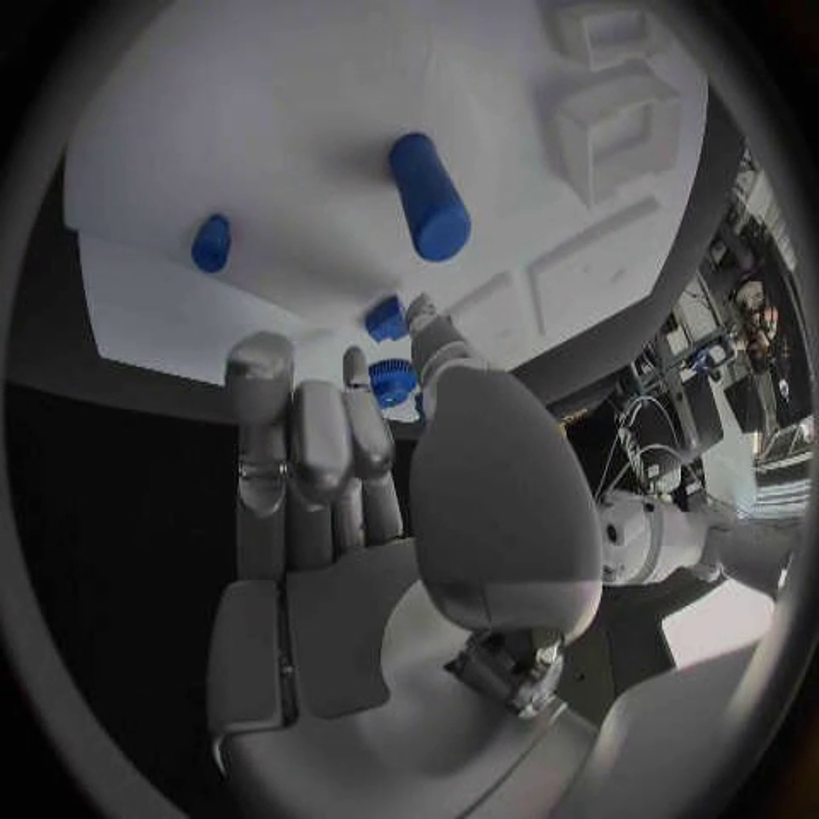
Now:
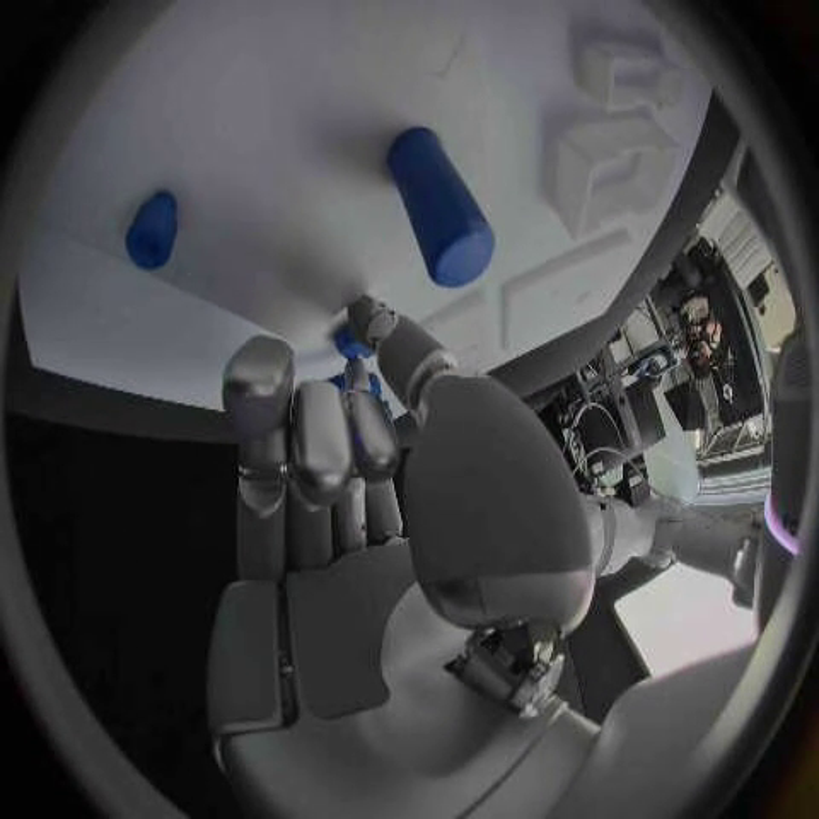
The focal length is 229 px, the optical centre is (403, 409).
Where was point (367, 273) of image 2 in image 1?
[392, 265]
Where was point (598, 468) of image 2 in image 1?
[653, 471]
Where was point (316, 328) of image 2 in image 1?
[352, 320]
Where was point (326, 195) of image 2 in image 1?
[345, 202]
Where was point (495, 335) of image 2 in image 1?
[530, 320]
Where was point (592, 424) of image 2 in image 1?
[648, 422]
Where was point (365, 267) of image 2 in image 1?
[389, 259]
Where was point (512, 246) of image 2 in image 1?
[530, 226]
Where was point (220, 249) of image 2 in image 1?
[264, 255]
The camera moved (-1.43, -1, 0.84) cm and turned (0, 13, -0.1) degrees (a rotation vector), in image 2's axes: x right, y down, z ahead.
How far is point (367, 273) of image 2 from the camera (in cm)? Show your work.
Same point in image 1: (392, 265)
Lens distortion: too large to triangulate
Depth ≈ 10.1 cm
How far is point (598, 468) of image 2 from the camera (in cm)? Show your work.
Same point in image 1: (653, 471)
Lens distortion: too large to triangulate
Depth ≈ 94.5 cm
